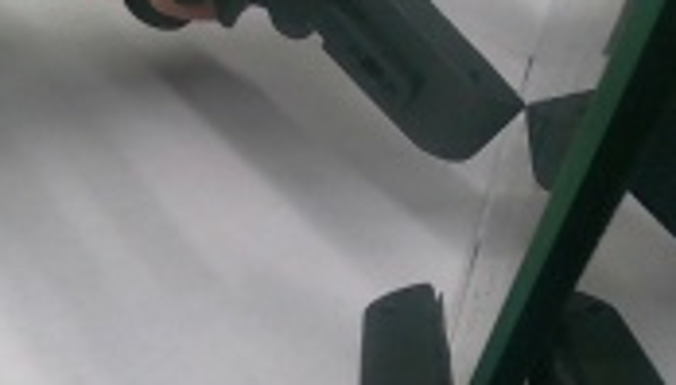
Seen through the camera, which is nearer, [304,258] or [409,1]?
[409,1]

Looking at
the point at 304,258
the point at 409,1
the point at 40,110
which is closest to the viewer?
the point at 409,1

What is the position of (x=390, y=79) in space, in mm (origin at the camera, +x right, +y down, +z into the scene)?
(13, -27, 208)

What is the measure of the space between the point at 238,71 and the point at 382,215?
0.291 ft

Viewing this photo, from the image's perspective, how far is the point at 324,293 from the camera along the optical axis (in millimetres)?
217

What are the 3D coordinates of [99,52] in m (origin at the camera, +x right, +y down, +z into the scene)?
(-0.083, -0.048, 0.314)

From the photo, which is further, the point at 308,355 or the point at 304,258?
the point at 304,258

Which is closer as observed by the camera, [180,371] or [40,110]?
[180,371]

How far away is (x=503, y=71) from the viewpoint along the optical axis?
0.283m

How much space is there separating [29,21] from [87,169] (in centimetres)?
9.6

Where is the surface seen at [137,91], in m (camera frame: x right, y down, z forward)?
(-0.065, -0.033, 0.293)

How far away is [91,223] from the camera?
246 millimetres

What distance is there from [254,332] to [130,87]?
0.394 feet

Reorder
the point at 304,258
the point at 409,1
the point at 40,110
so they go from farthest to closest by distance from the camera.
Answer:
the point at 40,110, the point at 304,258, the point at 409,1

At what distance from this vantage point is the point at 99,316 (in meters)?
0.219

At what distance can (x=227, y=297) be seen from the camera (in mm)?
219

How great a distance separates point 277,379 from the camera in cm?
19.8

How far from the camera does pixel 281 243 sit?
0.762 feet

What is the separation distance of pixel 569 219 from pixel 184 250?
0.173 m

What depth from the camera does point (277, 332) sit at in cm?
20.9

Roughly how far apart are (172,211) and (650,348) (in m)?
0.136

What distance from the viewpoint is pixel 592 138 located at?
0.068 m

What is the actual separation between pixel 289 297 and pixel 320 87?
92 mm
